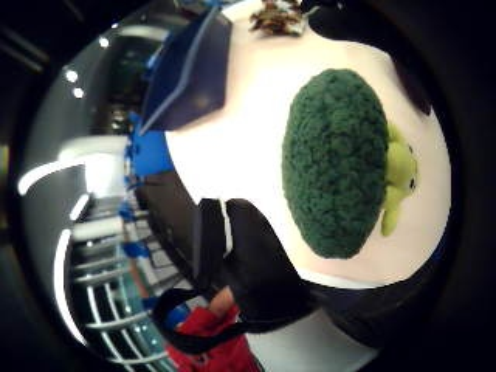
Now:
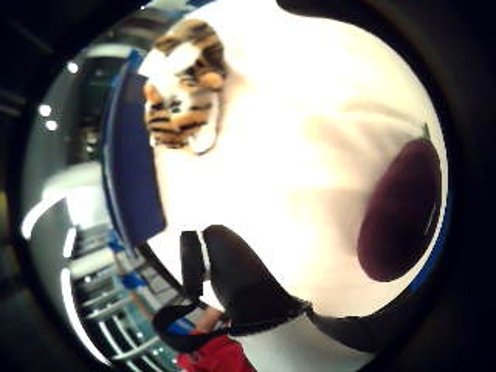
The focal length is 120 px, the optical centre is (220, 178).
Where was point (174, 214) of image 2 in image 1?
[245, 81]
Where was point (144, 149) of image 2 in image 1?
[223, 37]
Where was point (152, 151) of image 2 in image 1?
[227, 43]
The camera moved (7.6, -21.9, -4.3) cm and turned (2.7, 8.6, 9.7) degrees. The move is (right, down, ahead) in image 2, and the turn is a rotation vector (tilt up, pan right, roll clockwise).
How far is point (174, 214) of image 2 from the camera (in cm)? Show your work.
In image 1: (245, 81)
Lens distortion: too large to triangulate
Estimated depth ≈ 21.0 cm
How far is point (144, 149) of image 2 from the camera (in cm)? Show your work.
In image 1: (223, 37)
Lens distortion: too large to triangulate
Estimated depth ≈ 19.7 cm
